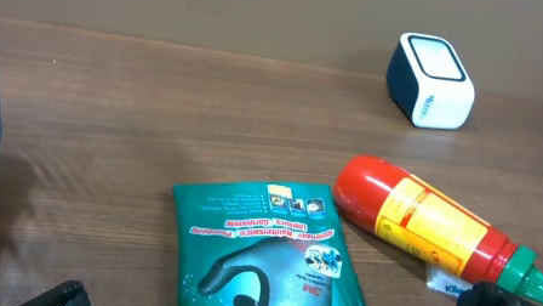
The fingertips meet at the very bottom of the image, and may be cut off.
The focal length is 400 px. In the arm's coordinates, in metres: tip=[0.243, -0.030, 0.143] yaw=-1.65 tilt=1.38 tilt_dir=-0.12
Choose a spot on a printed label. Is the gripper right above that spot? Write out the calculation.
Printed label: at (423, 224)
Where the gripper would land: below the image
Gap right in the image ≈ 0.132 m
Gap up in the image ≈ 0.153 m
Image right, in the arm's axes = (cos(yaw), sin(yaw)) = (cos(-1.65), sin(-1.65)) = (-0.079, -0.997)
Image up, in the arm's axes = (-sin(yaw), cos(yaw)) = (0.997, -0.079)
Move = gap right × image right + gap up × image up = 0.132 × (-0.079, -0.997) + 0.153 × (0.997, -0.079) = (0.142, -0.144) m
Target = tip + move = (0.243, -0.030) + (0.142, -0.144) = (0.385, -0.174) m
Length of the move = √(0.142² + (-0.144)²) = 0.202 m
Lined up (within 0.02 m)? 0.202 ≥ 0.02, so no
